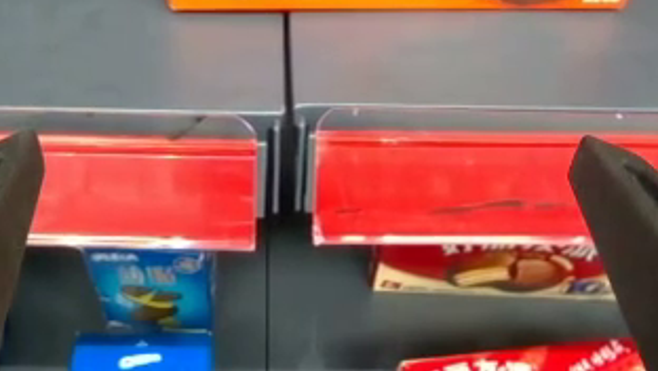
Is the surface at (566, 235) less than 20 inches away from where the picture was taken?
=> yes
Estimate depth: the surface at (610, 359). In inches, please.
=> 20.7 inches from the camera.
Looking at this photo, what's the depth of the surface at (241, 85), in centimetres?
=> Close to 24.4 centimetres.
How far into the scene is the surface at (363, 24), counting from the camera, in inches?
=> The depth is 10.6 inches.
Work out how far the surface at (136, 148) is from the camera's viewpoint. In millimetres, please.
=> About 231 millimetres.
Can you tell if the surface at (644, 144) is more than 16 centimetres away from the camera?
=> yes
